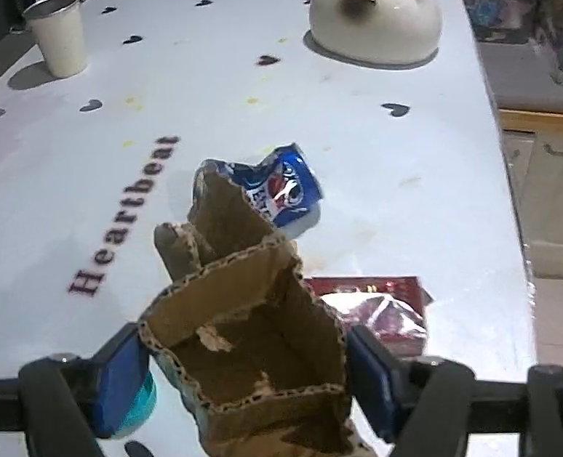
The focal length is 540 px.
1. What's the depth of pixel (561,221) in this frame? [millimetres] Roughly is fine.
1158 mm
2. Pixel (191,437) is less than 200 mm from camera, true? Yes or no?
no
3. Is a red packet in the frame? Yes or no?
yes
